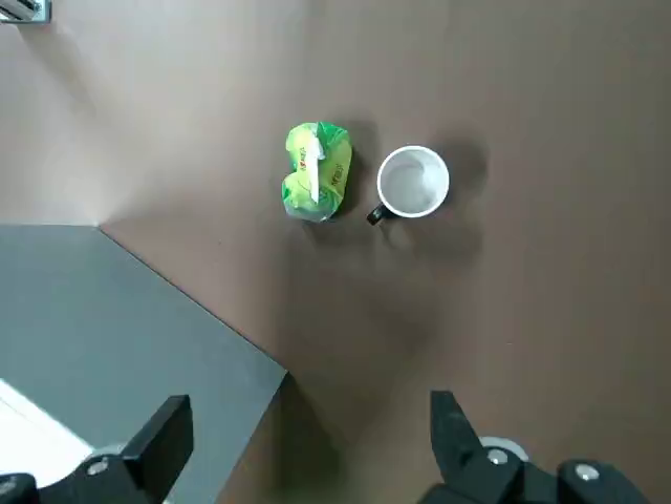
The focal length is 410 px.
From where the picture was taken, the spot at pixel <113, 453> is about 4 inches away.
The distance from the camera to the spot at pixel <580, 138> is 23 inches.
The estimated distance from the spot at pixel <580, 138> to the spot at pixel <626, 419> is 17 inches.
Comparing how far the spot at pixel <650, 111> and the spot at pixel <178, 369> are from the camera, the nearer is the spot at pixel <178, 369>.
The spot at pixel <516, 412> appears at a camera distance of 25 inches.
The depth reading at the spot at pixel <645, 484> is 24 inches.
